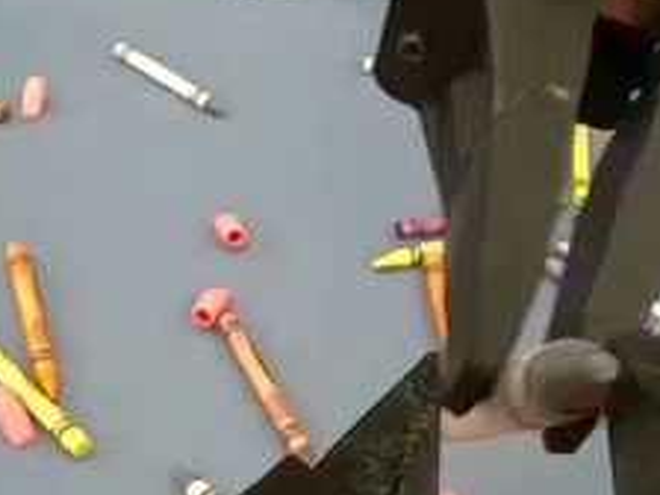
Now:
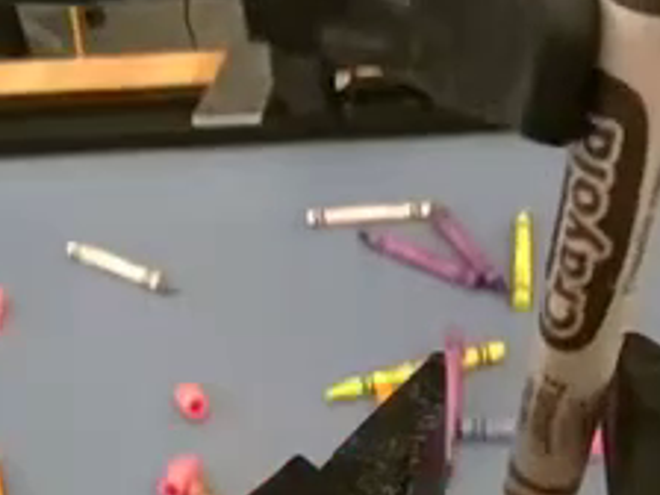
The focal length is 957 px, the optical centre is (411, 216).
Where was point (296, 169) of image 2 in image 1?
[357, 9]
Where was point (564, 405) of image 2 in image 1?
moved
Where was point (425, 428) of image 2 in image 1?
on the gripper
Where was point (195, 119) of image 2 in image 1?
out of view
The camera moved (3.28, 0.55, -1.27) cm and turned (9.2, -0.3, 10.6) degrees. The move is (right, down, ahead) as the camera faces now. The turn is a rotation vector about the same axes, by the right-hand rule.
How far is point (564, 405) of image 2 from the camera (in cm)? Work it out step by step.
Match in image 1: it moved, so can't triangulate
Estimated depth ≈ 9.8 cm
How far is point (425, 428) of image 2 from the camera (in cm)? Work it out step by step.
Match in image 1: it moves with the camera, so can't triangulate
Estimated depth ≈ 8.2 cm
